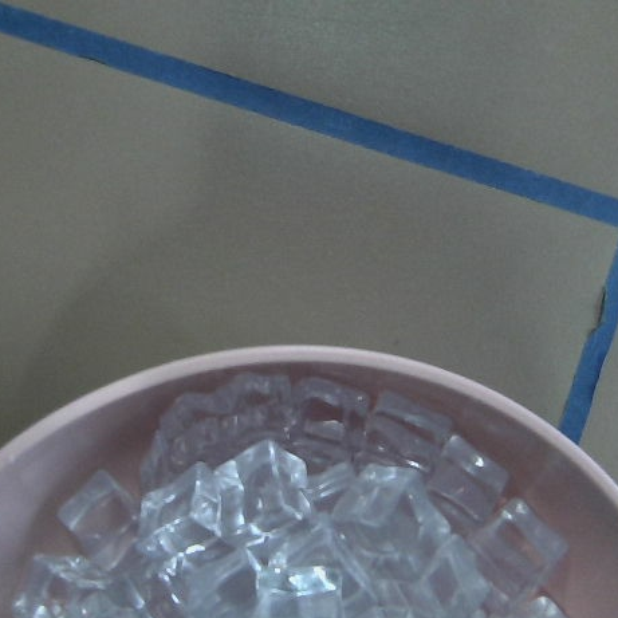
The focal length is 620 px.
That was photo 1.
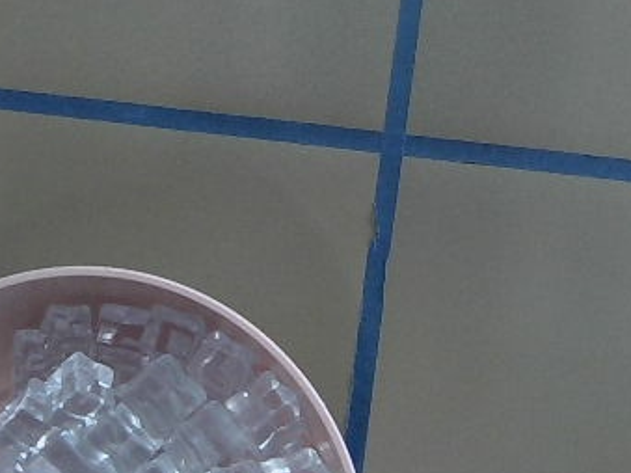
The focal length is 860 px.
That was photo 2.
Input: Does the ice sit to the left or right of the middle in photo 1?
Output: right
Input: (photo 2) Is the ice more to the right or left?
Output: left
